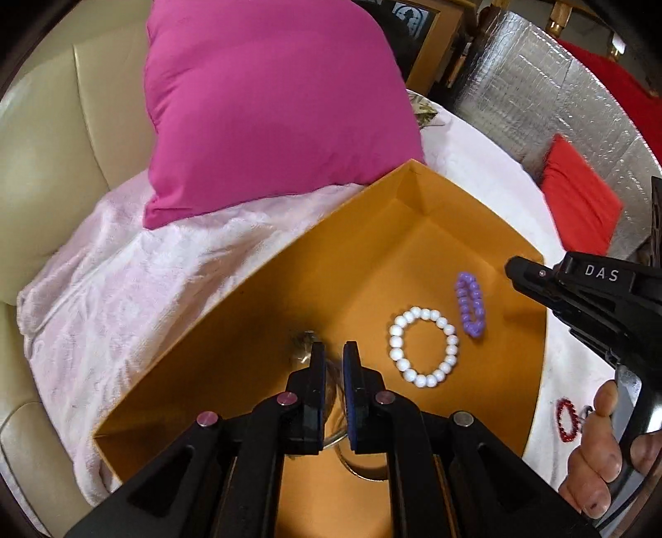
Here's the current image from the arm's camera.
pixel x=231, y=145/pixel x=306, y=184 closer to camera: pixel x=231, y=145
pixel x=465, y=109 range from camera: 68 centimeters
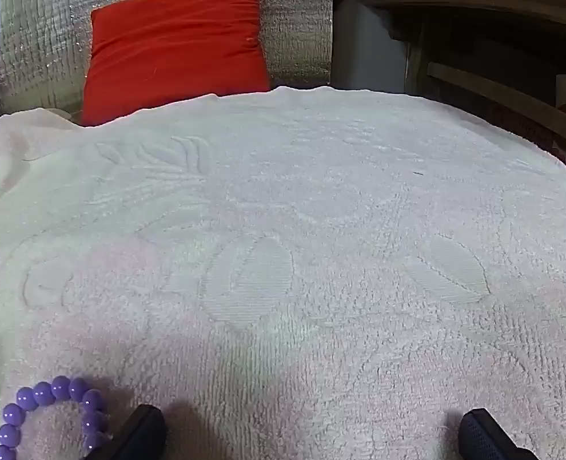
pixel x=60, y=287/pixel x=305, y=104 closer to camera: pixel x=60, y=287
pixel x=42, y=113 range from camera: 53 centimeters
